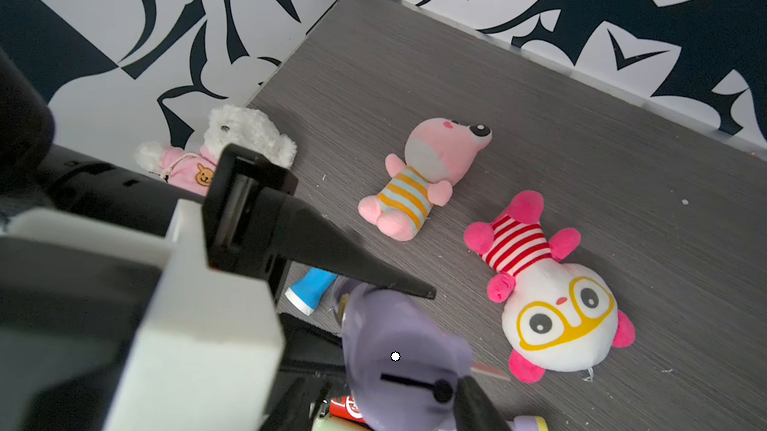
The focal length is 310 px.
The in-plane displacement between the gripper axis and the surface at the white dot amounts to 0.001 m right and 0.008 m up.
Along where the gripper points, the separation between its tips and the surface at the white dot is 0.005 m.
